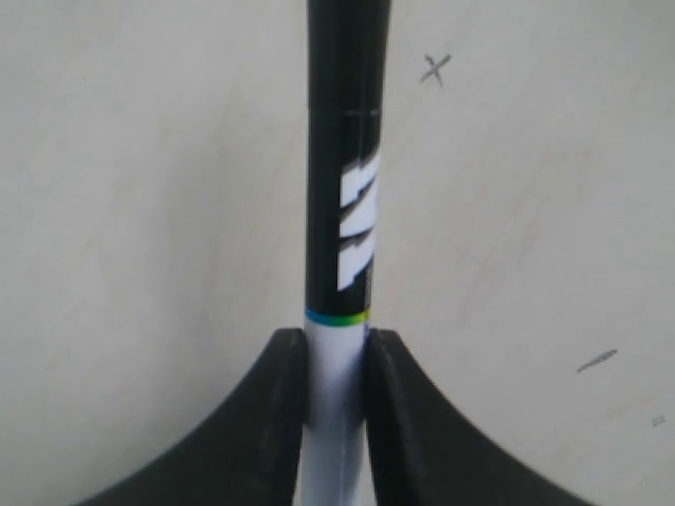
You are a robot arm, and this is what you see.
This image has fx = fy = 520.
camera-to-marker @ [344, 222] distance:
10.1 cm
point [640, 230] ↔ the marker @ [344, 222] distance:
10.0 cm
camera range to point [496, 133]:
14.6 cm
